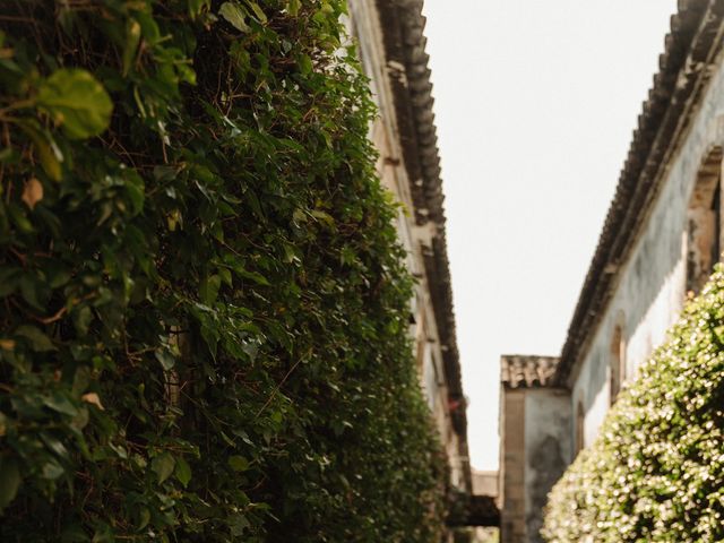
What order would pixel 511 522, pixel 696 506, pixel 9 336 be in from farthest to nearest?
pixel 511 522
pixel 696 506
pixel 9 336

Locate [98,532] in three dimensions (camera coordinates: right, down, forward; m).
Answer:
(-0.67, 0.66, 2.62)

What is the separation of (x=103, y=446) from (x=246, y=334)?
1.09 m

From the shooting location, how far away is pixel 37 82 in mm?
1930

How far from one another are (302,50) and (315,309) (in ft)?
4.57

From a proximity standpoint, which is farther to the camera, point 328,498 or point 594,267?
point 594,267

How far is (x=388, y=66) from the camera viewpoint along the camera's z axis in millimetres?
10625

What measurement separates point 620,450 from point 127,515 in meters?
6.69

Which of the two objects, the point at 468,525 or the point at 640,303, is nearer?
the point at 640,303

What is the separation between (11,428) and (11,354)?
0.17 m

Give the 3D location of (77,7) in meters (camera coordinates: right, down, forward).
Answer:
(-0.62, -0.58, 2.27)

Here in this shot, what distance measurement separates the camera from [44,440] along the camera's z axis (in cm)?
215

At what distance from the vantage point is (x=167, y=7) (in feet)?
9.25

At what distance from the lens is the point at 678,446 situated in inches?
272

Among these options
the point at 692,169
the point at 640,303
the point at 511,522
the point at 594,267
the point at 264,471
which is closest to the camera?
the point at 264,471

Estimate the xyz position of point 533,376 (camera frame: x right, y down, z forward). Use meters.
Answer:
(4.00, 2.44, 24.12)

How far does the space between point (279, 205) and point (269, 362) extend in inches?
26.9

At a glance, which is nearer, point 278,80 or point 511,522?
point 278,80

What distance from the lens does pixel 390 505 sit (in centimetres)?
815

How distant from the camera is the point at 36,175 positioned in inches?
86.0

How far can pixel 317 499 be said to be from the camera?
5.46 m

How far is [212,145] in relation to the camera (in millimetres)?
3402

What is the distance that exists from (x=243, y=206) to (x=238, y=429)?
2.88 ft
